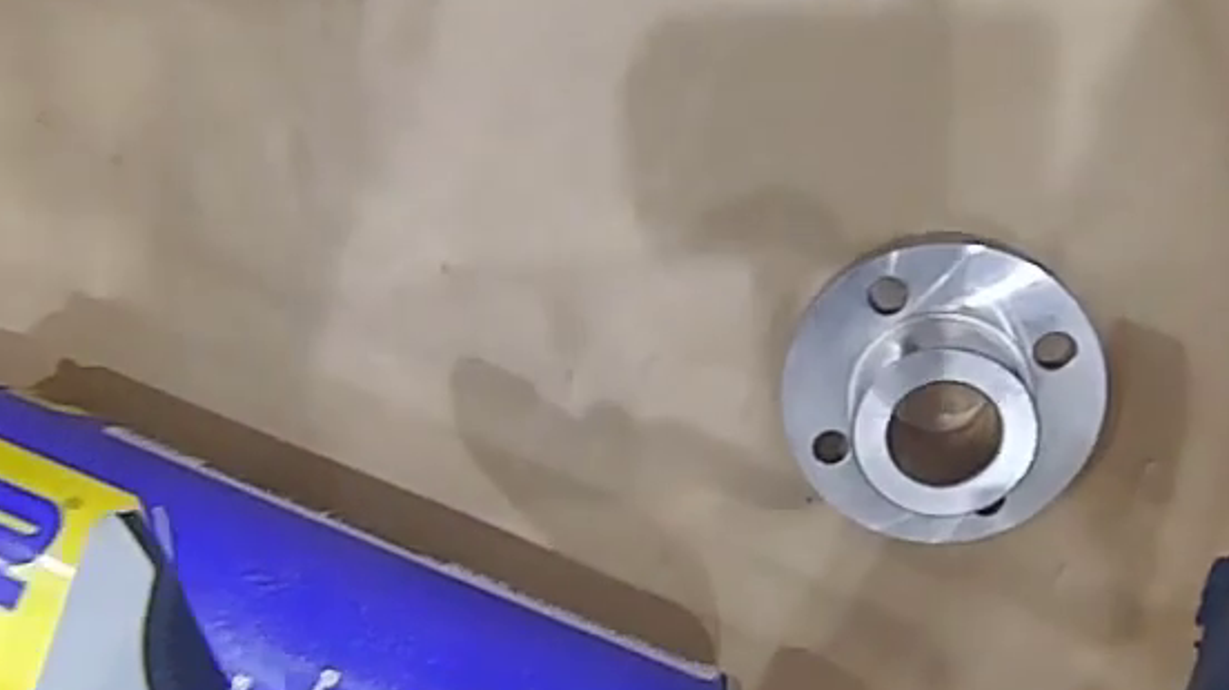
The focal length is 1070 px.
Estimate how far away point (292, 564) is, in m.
0.181
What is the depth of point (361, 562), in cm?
18.8
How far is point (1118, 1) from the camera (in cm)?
16.8
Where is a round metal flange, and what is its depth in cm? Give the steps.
Pixel: (940, 390)
Edge pixels: (782, 390), (1107, 390)
Span in pixels = 1107 - 782 = 325 px
Real span ~ 5.7 cm
Depth = focal length * real span / span in pixels = 1070 * 5.7 / 325 = 18.8 cm
